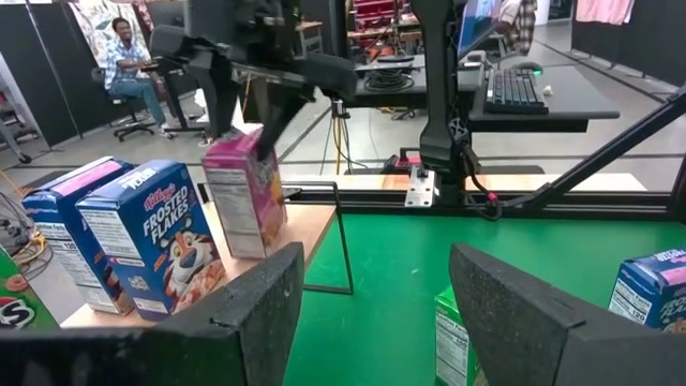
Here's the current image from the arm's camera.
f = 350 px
the blue box at pixel (144,216) lateral displacement from the jaws:
Left: 159 millimetres
fingertip-to-pink Raisin Bran box at pixel (243,180) lateral offset:
Left: 100 millimetres
the green box at pixel (458,366) offset left or right of the gripper:
Right: 98 millimetres
camera range to the pink Raisin Bran box at pixel (243,180):
303 millimetres
